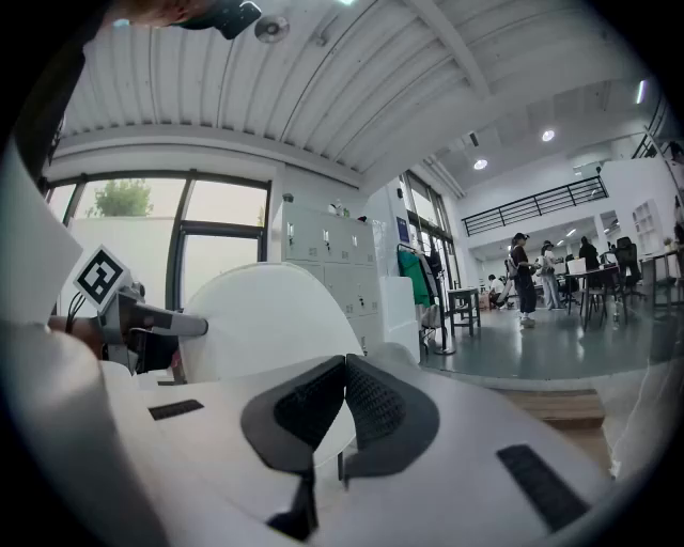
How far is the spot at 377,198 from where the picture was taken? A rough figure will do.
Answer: Around 2.5 m.
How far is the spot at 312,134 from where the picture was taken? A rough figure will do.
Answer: Around 1.5 m.
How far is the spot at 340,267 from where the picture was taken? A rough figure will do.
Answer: Around 1.3 m.
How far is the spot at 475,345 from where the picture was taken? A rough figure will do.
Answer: Around 1.8 m.
